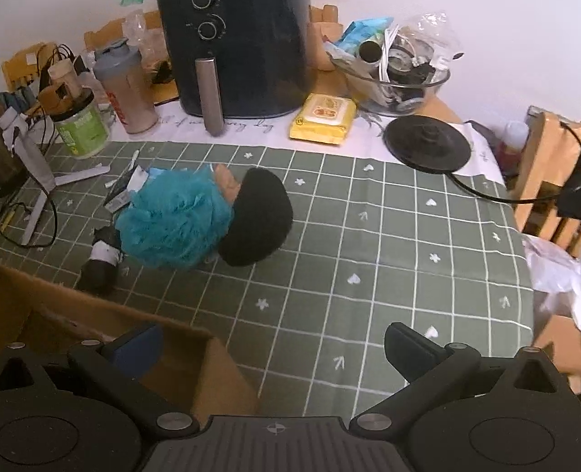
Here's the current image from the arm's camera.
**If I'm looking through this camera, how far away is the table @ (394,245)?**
approximately 0.411 meters

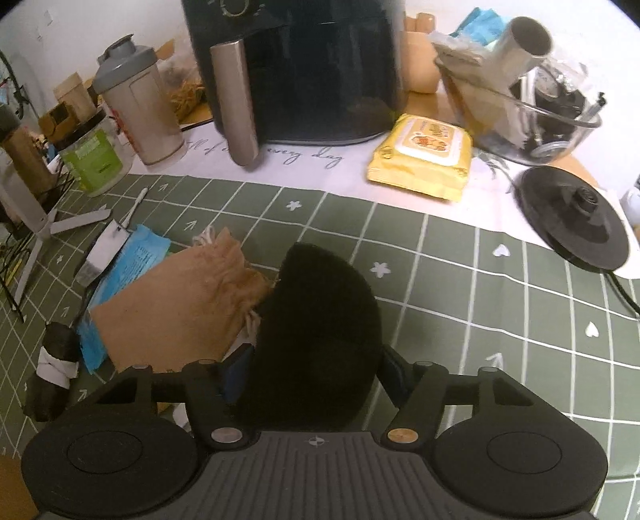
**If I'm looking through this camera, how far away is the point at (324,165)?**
approximately 0.308 meters

